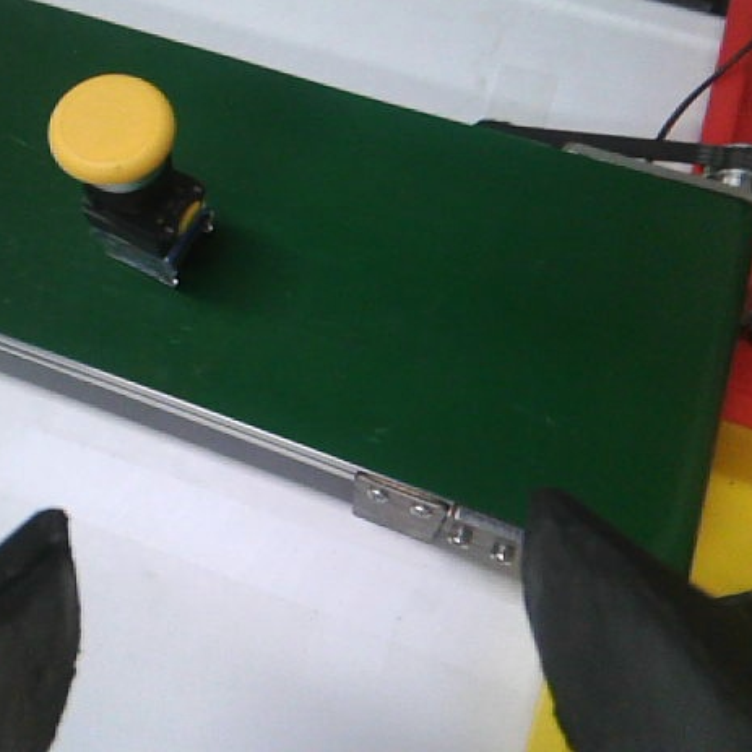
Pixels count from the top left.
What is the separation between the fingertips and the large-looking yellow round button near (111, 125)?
about 15.7 centimeters
